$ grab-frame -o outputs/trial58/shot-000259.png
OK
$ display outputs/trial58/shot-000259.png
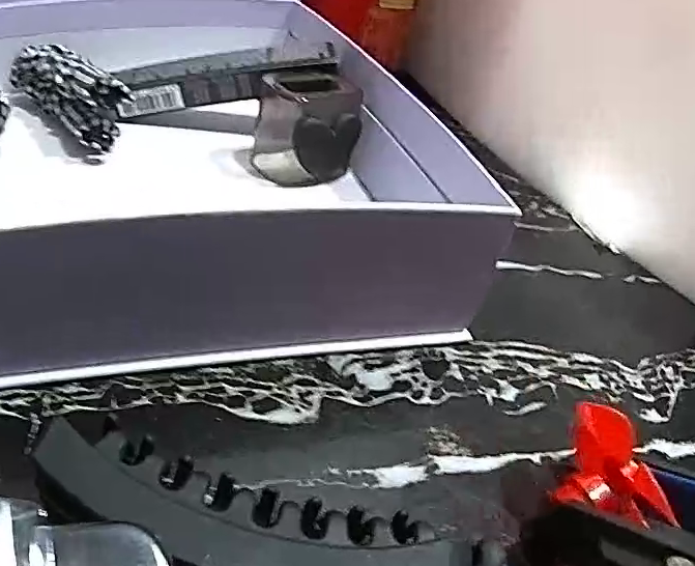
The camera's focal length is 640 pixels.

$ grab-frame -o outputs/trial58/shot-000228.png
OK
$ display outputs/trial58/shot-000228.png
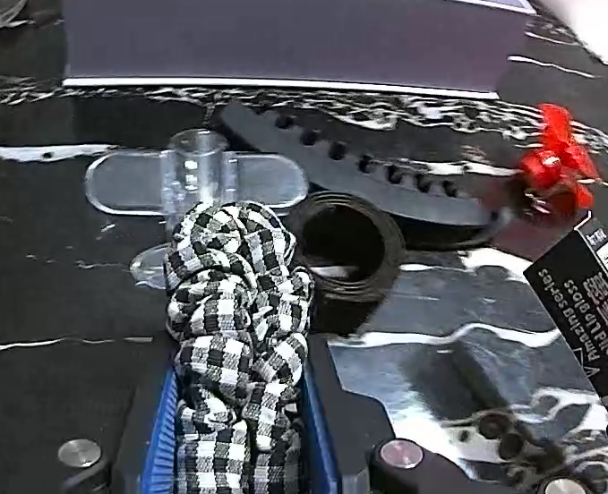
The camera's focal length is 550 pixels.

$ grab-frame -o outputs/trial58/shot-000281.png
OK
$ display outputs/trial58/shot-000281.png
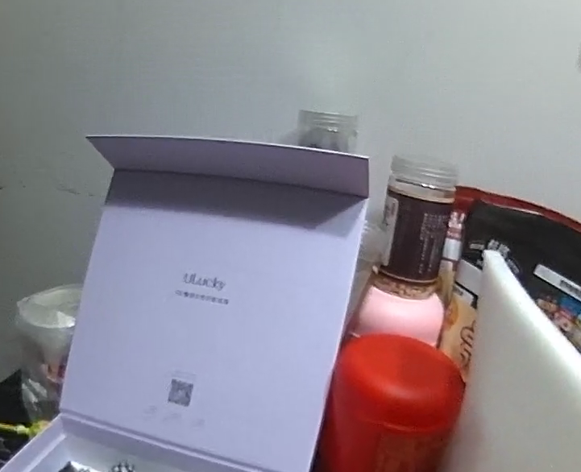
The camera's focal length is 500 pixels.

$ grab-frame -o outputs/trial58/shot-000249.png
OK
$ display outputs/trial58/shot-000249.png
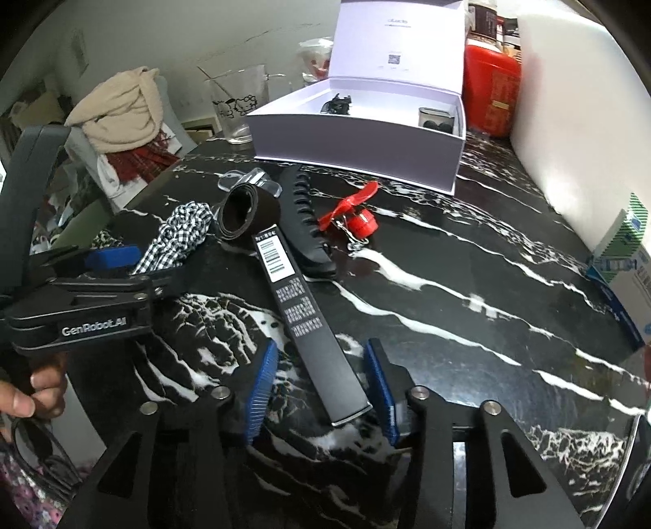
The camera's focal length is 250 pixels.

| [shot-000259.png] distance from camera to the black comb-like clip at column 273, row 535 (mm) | 142 |
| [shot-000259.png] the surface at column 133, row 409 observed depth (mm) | 179 |
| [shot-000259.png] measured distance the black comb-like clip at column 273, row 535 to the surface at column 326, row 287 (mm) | 82 |
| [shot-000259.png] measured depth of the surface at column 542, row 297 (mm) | 282 |
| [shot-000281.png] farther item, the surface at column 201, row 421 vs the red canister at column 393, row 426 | surface at column 201, row 421 |
